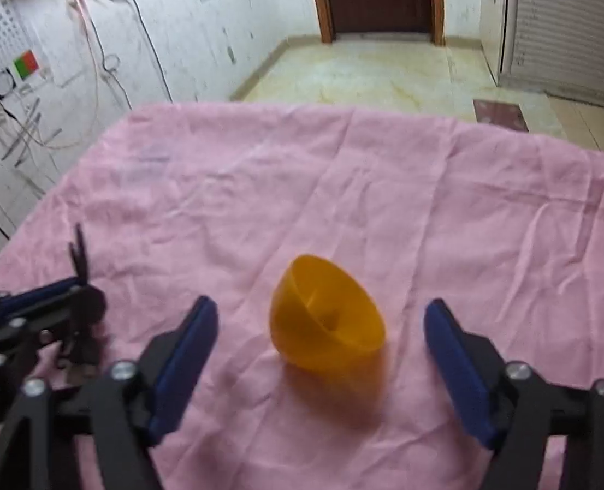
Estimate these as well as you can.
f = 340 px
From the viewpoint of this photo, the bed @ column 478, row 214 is 0.15 meters away.
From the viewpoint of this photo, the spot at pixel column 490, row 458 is 0.09 meters away.
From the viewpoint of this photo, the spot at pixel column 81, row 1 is 0.71 meters away.
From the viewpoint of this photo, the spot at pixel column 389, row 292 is 0.14 meters away.
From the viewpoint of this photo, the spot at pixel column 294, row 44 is 2.25 meters away.
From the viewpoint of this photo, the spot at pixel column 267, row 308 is 0.14 meters away.
